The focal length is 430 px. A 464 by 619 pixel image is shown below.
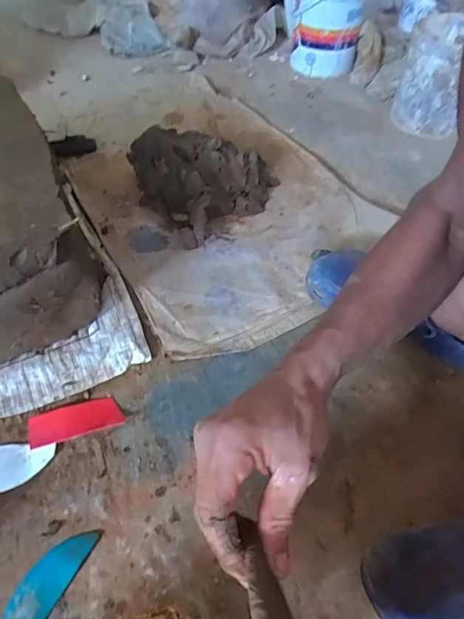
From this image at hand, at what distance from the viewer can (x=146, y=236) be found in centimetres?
71.7

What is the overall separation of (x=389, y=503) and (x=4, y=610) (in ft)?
1.306

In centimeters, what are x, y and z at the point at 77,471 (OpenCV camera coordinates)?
(-17.4, 18.2, 48.7)

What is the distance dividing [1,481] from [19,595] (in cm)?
11.8

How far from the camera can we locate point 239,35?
44.24 inches

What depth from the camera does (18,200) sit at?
466mm

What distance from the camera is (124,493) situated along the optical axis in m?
0.477

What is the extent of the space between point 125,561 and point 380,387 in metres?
0.348

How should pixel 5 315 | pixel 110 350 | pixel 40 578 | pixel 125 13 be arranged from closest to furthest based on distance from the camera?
pixel 40 578, pixel 5 315, pixel 110 350, pixel 125 13

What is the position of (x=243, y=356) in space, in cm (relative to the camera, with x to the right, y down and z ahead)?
(1.5, 6.3, 58.3)

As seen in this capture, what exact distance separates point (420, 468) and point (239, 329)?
10.99 inches

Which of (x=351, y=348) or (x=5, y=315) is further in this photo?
(x=5, y=315)

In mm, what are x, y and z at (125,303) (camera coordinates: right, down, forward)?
(-154, -9, 632)

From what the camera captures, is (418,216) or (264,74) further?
(264,74)

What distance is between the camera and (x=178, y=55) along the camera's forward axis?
3.671ft

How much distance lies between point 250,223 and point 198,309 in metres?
0.205

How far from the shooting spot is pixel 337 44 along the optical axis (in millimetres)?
1015

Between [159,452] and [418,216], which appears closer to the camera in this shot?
[418,216]

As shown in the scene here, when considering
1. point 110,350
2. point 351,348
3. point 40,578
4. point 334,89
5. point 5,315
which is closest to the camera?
point 351,348

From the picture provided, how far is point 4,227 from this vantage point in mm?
449

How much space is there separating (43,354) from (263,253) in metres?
0.355

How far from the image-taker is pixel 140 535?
45.0cm

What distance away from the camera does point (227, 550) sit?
9.84 inches
